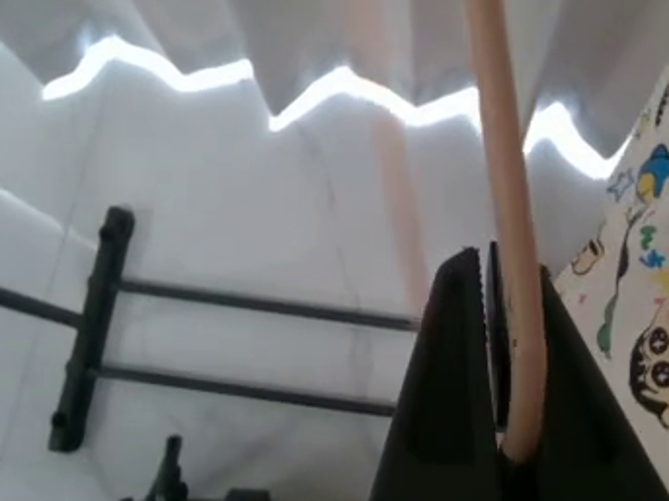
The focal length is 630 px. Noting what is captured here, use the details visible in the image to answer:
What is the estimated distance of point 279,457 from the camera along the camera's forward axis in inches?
39.82

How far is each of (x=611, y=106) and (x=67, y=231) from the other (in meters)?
0.906

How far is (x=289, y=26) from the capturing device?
0.984 meters

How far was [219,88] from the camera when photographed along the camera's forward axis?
45.52 inches

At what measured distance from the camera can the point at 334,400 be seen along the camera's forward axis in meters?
1.020

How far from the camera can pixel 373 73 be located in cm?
107.5

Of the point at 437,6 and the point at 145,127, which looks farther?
the point at 145,127

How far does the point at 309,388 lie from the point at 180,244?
325 mm

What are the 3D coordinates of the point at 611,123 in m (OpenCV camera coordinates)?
(0.437, -0.202, 0.951)

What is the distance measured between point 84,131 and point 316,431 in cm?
65.1

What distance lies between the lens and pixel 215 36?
1.076 m

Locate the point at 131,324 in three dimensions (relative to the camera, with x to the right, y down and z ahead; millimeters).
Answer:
(-323, 122, 1085)

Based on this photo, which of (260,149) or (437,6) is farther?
(260,149)

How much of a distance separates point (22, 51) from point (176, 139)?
27.5 cm

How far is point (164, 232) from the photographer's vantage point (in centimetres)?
111.5

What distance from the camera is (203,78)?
1.159 meters

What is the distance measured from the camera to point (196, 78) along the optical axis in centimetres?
116.2

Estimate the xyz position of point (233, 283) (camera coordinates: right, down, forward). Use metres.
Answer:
(-0.161, 0.056, 1.082)

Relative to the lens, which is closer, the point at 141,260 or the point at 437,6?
the point at 437,6

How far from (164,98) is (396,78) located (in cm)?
40.8

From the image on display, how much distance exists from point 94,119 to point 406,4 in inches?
23.63
